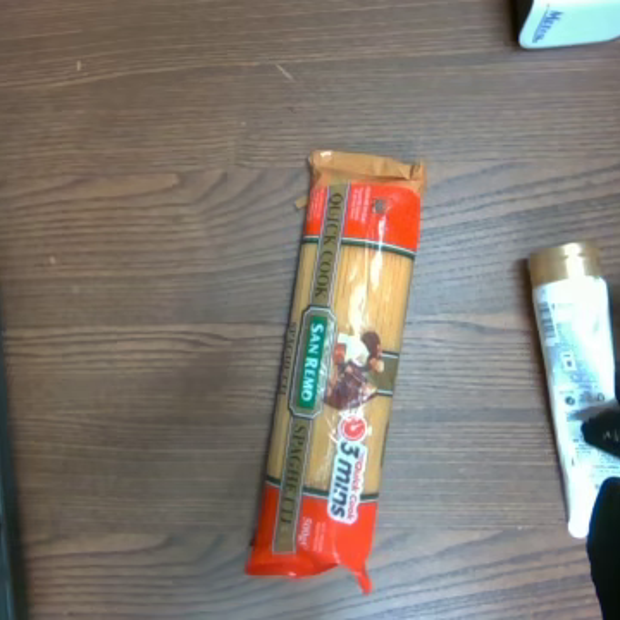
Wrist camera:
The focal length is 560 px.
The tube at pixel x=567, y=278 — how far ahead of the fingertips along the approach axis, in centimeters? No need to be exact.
Approximately 29 centimeters.
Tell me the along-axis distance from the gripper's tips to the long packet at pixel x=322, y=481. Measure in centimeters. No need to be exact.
Approximately 23 centimeters.
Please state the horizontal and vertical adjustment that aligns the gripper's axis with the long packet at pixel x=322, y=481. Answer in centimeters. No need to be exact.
3 centimeters right; 21 centimeters down.
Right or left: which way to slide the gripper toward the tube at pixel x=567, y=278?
Right.
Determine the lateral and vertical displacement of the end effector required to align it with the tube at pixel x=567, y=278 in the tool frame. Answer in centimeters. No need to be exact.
20 centimeters right; 8 centimeters down.
